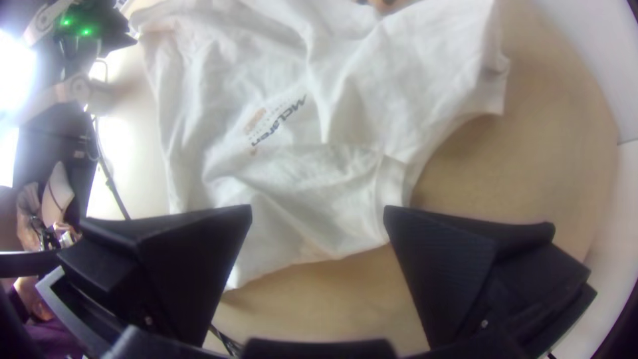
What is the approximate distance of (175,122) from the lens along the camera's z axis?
26.0cm

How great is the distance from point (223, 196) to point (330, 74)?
0.171 meters

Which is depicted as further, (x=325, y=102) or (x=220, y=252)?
(x=325, y=102)

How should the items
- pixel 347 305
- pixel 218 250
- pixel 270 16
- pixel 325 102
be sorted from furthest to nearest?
pixel 270 16 > pixel 347 305 > pixel 325 102 > pixel 218 250

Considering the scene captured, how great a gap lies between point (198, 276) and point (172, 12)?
0.468 metres

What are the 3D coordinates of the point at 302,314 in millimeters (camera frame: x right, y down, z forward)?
(-21, 193, 222)

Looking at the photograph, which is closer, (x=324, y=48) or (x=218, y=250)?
(x=218, y=250)

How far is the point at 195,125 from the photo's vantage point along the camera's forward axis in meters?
0.256

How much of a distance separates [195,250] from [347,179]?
16.8cm

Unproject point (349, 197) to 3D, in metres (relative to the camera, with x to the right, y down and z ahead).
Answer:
(0.029, 0.044, 0.218)

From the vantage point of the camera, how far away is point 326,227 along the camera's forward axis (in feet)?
0.745

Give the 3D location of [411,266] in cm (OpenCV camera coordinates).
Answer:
(3.9, 4.8, 8.3)

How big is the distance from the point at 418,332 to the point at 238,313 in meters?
0.232

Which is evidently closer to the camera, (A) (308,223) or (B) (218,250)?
(B) (218,250)

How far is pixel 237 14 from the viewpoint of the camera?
276mm

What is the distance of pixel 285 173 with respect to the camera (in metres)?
0.220

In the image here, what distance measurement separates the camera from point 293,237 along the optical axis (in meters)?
0.209

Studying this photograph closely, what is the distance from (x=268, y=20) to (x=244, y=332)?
0.431m

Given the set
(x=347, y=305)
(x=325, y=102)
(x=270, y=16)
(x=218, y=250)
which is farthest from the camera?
(x=270, y=16)

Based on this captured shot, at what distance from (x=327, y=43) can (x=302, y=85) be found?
0.054m

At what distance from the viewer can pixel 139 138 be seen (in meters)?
0.296

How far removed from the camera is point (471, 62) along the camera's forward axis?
0.521 ft

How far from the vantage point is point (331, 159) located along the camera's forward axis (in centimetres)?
21.5
